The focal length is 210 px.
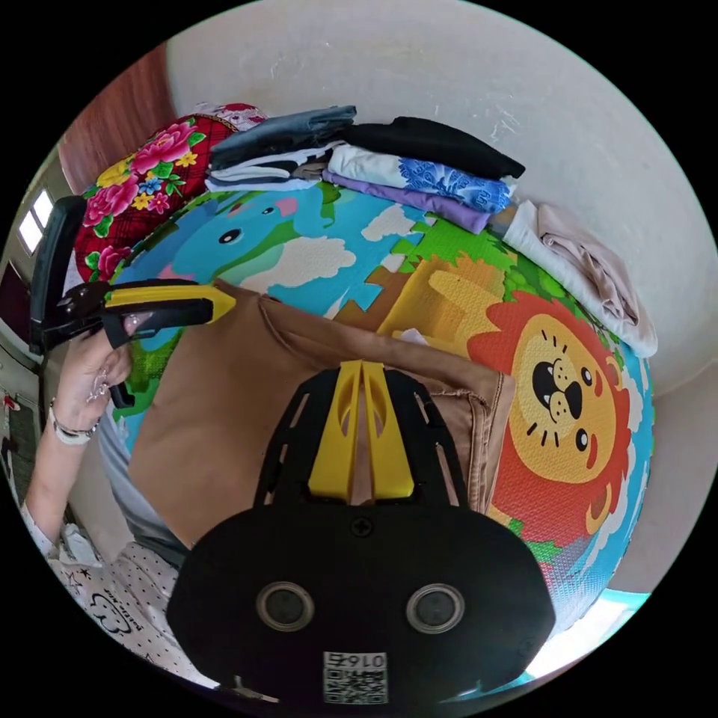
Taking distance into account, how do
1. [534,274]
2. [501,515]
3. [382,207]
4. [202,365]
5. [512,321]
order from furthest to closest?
[382,207] → [534,274] → [512,321] → [202,365] → [501,515]

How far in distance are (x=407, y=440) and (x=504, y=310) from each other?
303 mm

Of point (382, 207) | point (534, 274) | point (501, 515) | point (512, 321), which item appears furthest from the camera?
point (382, 207)

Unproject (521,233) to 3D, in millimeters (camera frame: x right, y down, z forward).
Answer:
(322, -267, 303)

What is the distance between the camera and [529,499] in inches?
6.74

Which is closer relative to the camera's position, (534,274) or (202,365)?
(202,365)

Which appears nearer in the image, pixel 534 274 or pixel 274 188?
pixel 534 274

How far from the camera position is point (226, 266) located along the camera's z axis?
0.997 ft

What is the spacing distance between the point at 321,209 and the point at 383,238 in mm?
167

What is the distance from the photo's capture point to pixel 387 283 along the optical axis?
28.6 centimetres

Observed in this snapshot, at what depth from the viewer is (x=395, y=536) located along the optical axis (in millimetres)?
43

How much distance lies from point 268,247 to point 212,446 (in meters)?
0.327

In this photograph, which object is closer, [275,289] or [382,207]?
[275,289]

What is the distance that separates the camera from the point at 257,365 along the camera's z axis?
0.727 ft

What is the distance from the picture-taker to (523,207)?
0.336m

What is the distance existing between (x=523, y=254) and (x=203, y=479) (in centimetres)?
65.9

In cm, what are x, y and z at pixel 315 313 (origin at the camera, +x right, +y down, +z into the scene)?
(-6.1, -6.8, 26.4)

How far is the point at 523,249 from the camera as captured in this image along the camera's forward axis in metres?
0.316

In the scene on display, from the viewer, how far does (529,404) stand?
21.7 cm

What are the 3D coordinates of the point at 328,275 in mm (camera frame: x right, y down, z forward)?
(-50, -132, 291)

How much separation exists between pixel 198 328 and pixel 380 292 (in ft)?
0.864

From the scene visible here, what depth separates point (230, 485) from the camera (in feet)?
0.573

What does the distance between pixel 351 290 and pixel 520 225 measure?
390mm
